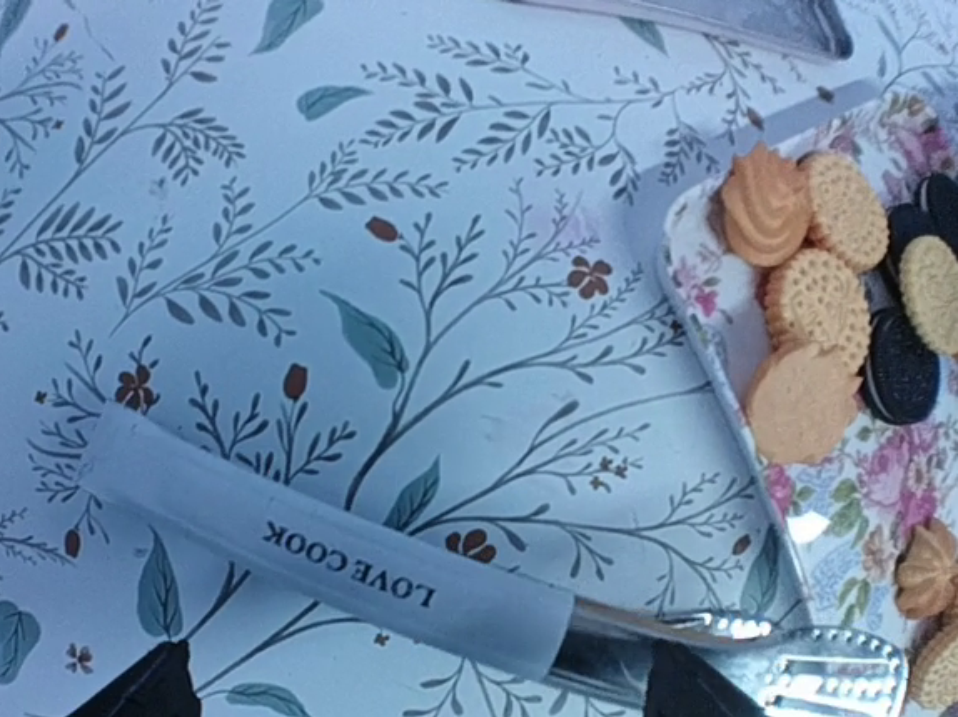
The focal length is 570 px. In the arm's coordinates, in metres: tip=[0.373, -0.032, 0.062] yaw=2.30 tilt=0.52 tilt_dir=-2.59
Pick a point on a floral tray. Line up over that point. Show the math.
Floral tray: at (848, 509)
Spot straight below the gripper: (410, 638)
Gap right in the picture: about 0.166 m
Gap up in the picture: about 0.014 m
Picture right, in the arm's axes = (cos(yaw), sin(yaw)) = (cos(2.30), sin(2.30)) = (-0.666, 0.746)
Picture up, in the arm's axes = (-sin(yaw), cos(yaw)) = (-0.746, -0.666)
Move = gap right * picture right + gap up * picture up = 0.166 * (-0.666, 0.746) + 0.014 * (-0.746, -0.666) = (-0.121, 0.115) m
Goal = tip + move = (0.373, -0.032) + (-0.121, 0.115) = (0.252, 0.083) m
Length of the move = sqrt((-0.121)^2 + 0.115^2) = 0.167 m
Lined up before moving (within 0.02 m)? 0.167 >= 0.02, so no
